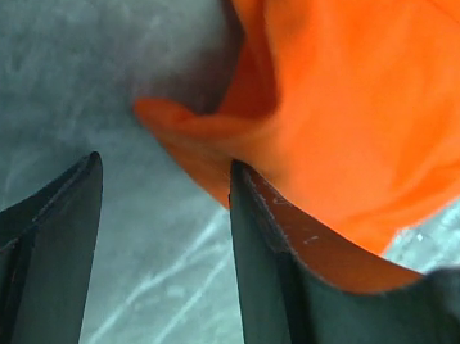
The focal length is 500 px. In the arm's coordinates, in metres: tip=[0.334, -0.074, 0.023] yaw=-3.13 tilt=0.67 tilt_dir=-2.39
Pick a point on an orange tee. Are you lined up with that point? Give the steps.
Orange tee: at (419, 73)
Going straight down, the gripper lands at: (145, 149)
Error right in the picture ≈ 0.092 m
Error up in the picture ≈ 0.018 m
Picture right, in the arm's axes = (cos(yaw), sin(yaw)) = (cos(-3.13), sin(-3.13)) = (-1.000, -0.012)
Picture up, in the arm's axes = (-sin(yaw), cos(yaw)) = (0.012, -1.000)
Move = error right * picture right + error up * picture up = 0.092 * (-1.000, -0.012) + 0.018 * (0.012, -1.000) = (-0.092, -0.019) m
New position = tip + move = (0.334, -0.074) + (-0.092, -0.019) = (0.242, -0.093) m
Distance to move = sqrt((-0.092)^2 + (-0.019)^2) = 0.094 m
Lined up (within 0.02 m)? 0.094 >= 0.02, so no
